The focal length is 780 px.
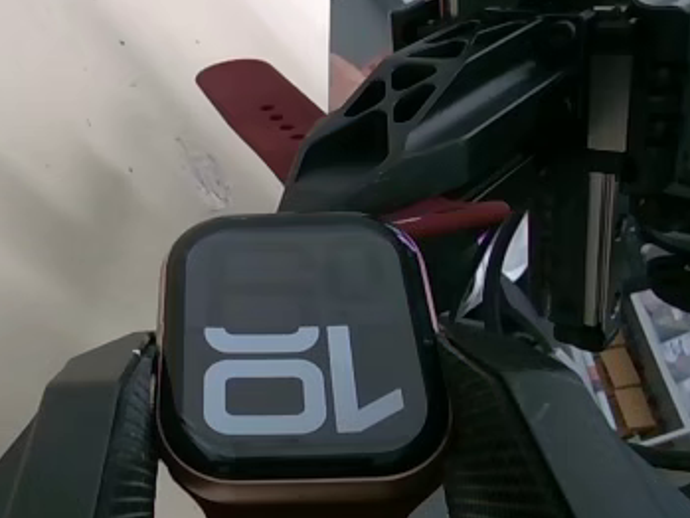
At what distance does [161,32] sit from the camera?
10.28 inches

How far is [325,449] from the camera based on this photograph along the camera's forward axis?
0.278 feet

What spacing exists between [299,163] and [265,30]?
0.252 m

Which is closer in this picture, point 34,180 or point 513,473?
point 513,473

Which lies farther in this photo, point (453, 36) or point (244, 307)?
point (453, 36)

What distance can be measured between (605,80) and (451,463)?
89mm

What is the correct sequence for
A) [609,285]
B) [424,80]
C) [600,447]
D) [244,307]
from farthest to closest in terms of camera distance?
1. [609,285]
2. [424,80]
3. [244,307]
4. [600,447]

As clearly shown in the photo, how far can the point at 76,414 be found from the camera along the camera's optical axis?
0.237 feet

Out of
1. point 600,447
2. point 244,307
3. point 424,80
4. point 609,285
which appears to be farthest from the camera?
point 609,285

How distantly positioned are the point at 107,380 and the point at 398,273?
0.133ft

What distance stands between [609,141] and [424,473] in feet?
0.296

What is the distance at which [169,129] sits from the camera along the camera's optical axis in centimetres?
23.8

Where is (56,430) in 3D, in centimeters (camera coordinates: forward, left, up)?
(6.9, 2.7, -1.6)

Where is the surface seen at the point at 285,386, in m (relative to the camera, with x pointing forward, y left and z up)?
(0.090, 0.007, -0.015)

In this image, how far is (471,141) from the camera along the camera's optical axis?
118 millimetres

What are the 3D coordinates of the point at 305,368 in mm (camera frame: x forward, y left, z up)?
(92, 5, -13)

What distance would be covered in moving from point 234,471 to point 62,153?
0.128 metres

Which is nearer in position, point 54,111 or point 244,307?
point 244,307

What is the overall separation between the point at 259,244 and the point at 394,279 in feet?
0.060

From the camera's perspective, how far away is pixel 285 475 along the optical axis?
8.4cm

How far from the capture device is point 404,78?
0.131 meters

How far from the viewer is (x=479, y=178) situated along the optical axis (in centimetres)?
12.3

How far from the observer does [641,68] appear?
0.486 feet
